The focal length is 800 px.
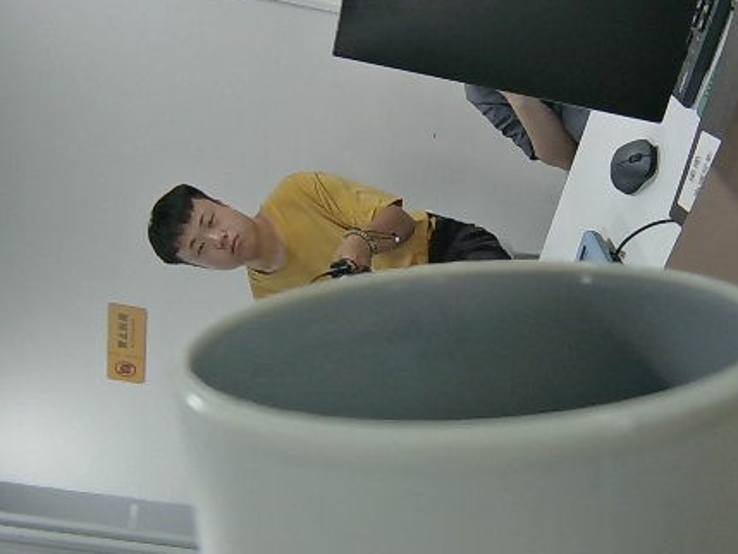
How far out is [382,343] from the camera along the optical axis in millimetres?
148

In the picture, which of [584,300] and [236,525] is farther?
[584,300]

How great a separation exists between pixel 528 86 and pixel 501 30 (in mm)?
57

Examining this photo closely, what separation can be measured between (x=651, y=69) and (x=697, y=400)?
69.7cm

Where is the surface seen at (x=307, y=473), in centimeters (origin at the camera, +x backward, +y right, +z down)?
(-8.4, -0.6, 2.1)

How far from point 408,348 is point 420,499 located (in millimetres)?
70

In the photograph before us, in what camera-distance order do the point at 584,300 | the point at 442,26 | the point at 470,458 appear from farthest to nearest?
the point at 442,26
the point at 584,300
the point at 470,458

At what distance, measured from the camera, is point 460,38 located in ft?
2.274

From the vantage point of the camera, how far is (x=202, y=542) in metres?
0.104

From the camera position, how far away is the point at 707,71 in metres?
0.951

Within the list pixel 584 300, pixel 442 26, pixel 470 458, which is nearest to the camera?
pixel 470 458

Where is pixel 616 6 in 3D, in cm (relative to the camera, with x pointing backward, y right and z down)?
(-69.6, 22.2, -24.3)

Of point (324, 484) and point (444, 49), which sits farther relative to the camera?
point (444, 49)

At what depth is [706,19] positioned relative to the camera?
0.932 metres

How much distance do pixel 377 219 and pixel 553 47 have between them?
1.399 m

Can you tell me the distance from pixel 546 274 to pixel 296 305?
45 mm

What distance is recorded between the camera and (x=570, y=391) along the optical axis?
14.5cm

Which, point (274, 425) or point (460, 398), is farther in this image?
point (460, 398)

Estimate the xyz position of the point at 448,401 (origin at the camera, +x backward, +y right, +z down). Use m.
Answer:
(-0.151, 0.015, 0.024)

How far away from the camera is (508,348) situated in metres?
0.146

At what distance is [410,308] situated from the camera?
0.148 m

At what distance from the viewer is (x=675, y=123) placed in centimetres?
102.4
